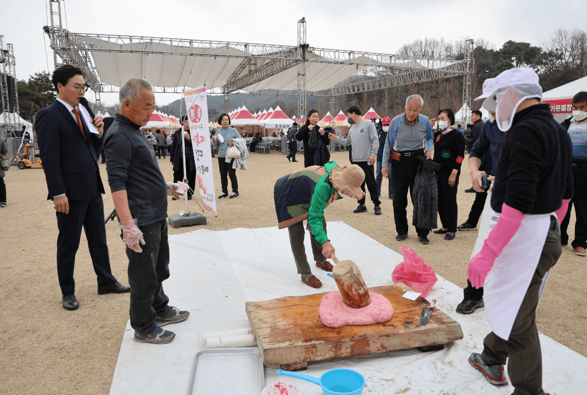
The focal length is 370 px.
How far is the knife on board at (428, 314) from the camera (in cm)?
239.5
